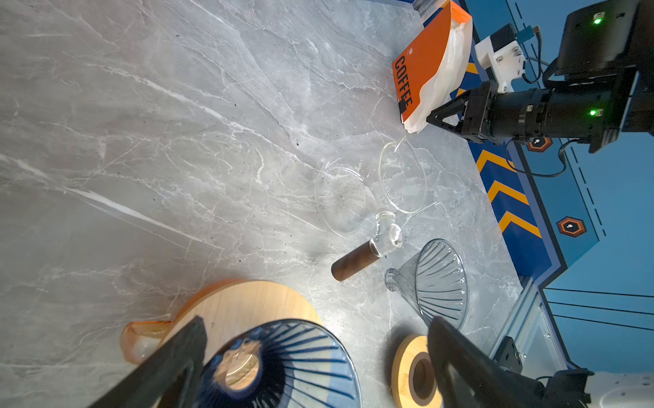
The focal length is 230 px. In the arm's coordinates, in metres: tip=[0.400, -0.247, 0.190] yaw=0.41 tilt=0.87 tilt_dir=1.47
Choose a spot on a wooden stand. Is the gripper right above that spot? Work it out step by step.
Wooden stand: at (240, 303)
Where the gripper would land: (261, 306)
Error right in the picture ≈ -0.014 m
Error up in the picture ≈ 0.003 m
Picture right, in the arm's axes = (cos(yaw), sin(yaw)) = (cos(0.41), sin(0.41)) = (0.917, 0.399)
Picture up, in the arm's axes = (-sin(yaw), cos(yaw)) = (-0.399, 0.917)
Move = error right × picture right + error up × picture up = -0.014 × (0.917, 0.399) + 0.003 × (-0.399, 0.917) = (-0.014, -0.003) m
Goal = tip + move = (0.400, -0.247) + (-0.014, -0.003) = (0.386, -0.250) m
Length of the move = √((-0.014)² + (-0.003)²) = 0.014 m
Lined up (within 0.02 m)? 0.014 < 0.02, so yes
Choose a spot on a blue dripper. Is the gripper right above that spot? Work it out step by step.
Blue dripper: at (283, 360)
Where the gripper would land: (261, 306)
Error right in the picture ≈ 0.017 m
Error up in the picture ≈ -0.032 m
Picture right, in the arm's axes = (cos(yaw), sin(yaw)) = (cos(0.41), sin(0.41)) = (0.917, 0.399)
Picture up, in the arm's axes = (-sin(yaw), cos(yaw)) = (-0.399, 0.917)
Move = error right × picture right + error up × picture up = 0.017 × (0.917, 0.399) + (-0.032) × (-0.399, 0.917) = (0.028, -0.023) m
Goal = tip + move = (0.400, -0.247) + (0.028, -0.023) = (0.428, -0.270) m
Length of the move = √(0.028² + (-0.023)²) = 0.036 m
Lined up (within 0.02 m)? 0.036 ≥ 0.02, so no
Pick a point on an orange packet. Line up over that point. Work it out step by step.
Orange packet: at (421, 70)
Where the gripper would land: (261, 306)
Error right in the picture ≈ 0.275 m
Error up in the picture ≈ 0.335 m
Picture right, in the arm's axes = (cos(yaw), sin(yaw)) = (cos(0.41), sin(0.41)) = (0.917, 0.399)
Picture up, in the arm's axes = (-sin(yaw), cos(yaw)) = (-0.399, 0.917)
Move = error right × picture right + error up × picture up = 0.275 × (0.917, 0.399) + 0.335 × (-0.399, 0.917) = (0.119, 0.417) m
Goal = tip + move = (0.400, -0.247) + (0.119, 0.417) = (0.519, 0.170) m
Length of the move = √(0.119² + 0.417²) = 0.434 m
Lined up already (within 0.02 m)? 0.434 ≥ 0.02, so no
